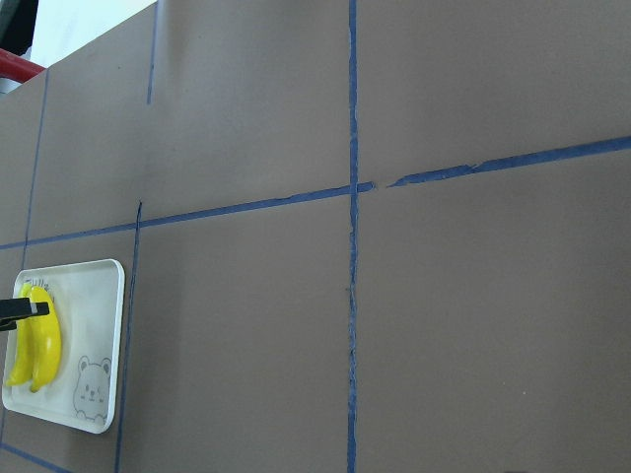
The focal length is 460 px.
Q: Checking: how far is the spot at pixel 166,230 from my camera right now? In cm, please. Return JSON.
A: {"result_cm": 68.4}
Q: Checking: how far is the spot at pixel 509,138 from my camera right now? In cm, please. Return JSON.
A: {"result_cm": 41.1}
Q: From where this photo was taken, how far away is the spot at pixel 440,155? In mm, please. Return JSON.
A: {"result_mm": 447}
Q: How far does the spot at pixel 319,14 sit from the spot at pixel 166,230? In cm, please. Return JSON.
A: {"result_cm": 37.2}
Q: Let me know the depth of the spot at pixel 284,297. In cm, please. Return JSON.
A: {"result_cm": 53.3}
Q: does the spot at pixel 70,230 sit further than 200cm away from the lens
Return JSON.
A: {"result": false}
